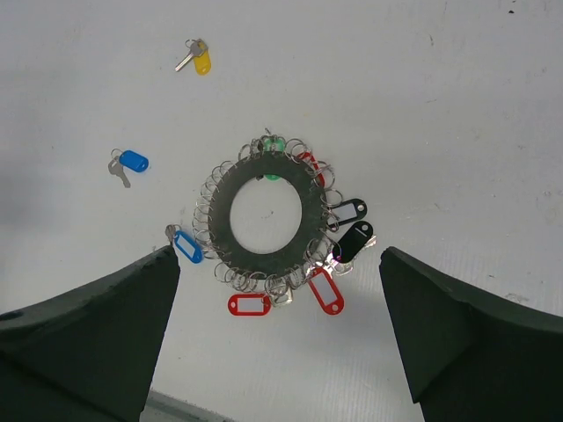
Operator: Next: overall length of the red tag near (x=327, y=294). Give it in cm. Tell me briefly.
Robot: Around 4.8 centimetres long.
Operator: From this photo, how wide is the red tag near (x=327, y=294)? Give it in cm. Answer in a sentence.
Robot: My estimate is 2.2 centimetres.
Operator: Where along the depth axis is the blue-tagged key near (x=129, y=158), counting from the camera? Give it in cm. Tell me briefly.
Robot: Estimated at 44.5 centimetres.
